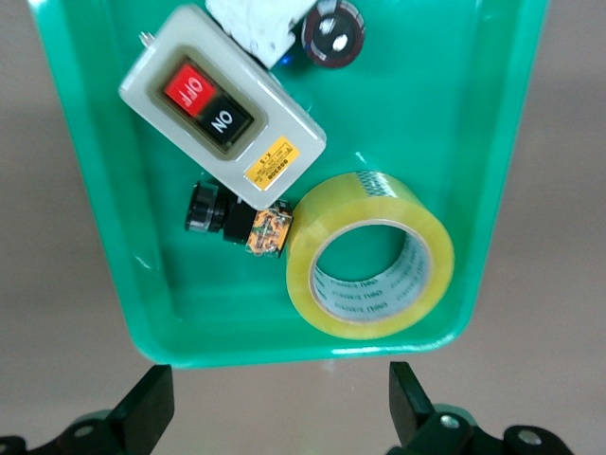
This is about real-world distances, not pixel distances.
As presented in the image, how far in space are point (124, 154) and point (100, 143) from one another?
0.017 m

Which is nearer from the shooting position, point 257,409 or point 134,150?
point 134,150

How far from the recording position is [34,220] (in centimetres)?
25.4

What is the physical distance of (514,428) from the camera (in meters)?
0.100

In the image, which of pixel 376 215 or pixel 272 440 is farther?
pixel 272 440

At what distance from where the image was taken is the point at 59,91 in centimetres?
19.2

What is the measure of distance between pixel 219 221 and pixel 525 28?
0.208m

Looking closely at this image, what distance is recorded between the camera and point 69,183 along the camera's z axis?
24.4cm

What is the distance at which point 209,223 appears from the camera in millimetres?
234

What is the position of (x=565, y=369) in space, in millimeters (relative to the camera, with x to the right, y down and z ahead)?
(266, 141, 373)

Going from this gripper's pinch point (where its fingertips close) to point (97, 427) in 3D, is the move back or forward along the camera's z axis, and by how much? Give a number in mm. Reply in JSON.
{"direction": "back", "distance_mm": 59}

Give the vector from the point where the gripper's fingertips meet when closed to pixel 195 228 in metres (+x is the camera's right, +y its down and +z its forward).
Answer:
(-0.060, -0.064, 0.069)

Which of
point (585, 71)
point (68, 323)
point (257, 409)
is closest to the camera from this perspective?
point (585, 71)

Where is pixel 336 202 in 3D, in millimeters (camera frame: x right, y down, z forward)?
(19, -18, 223)

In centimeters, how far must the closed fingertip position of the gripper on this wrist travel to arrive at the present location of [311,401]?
22.6

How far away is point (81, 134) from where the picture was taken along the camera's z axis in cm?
20.2

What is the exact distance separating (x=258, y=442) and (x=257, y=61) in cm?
37.0

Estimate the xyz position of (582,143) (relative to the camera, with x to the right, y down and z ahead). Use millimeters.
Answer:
(199, -63, 262)

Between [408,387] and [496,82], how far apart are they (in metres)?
0.186

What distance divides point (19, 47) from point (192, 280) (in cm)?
17.9

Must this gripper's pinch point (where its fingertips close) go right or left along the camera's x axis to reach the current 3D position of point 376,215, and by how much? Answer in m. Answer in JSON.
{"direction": "right", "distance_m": 0.053}

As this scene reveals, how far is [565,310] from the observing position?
0.335m

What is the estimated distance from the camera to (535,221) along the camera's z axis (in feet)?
0.947

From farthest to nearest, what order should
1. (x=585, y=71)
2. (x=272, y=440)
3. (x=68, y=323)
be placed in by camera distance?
1. (x=272, y=440)
2. (x=68, y=323)
3. (x=585, y=71)

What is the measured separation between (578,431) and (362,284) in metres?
0.356

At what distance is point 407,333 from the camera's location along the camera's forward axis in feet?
0.990
